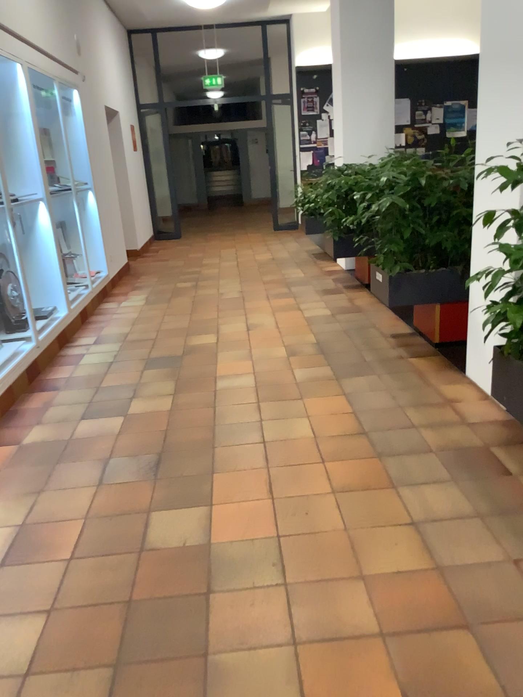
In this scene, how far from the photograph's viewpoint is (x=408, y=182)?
3.64m

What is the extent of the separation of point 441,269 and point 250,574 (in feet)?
8.37

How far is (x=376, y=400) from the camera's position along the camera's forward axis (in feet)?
10.5

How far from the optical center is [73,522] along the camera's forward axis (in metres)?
2.28

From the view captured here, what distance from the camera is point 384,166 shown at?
3.85 m

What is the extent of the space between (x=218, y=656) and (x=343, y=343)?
9.12 ft

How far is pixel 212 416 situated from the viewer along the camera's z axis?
10.3 ft

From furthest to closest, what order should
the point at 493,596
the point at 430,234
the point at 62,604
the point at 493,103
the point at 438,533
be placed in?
the point at 430,234
the point at 493,103
the point at 438,533
the point at 62,604
the point at 493,596

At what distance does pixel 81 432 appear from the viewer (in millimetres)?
3055

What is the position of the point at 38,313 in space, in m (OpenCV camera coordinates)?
(-1.61, -0.20, 4.16)

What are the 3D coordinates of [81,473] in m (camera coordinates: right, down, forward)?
(-0.82, 0.61, 2.64)

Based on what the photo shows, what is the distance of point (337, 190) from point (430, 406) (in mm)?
1778

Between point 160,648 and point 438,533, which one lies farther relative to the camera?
point 438,533

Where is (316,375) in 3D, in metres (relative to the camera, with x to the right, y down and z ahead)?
(0.35, 0.22, 3.60)

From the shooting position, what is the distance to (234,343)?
4309 mm

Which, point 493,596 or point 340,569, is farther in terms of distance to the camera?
point 340,569

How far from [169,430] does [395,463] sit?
1171 mm

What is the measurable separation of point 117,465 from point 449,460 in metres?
1.51

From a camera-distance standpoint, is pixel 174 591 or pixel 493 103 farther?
pixel 493 103

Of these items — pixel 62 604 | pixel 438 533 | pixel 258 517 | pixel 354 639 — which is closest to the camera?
pixel 354 639

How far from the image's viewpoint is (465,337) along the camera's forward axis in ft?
10.6

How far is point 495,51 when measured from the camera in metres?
2.66

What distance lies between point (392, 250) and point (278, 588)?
2420 mm
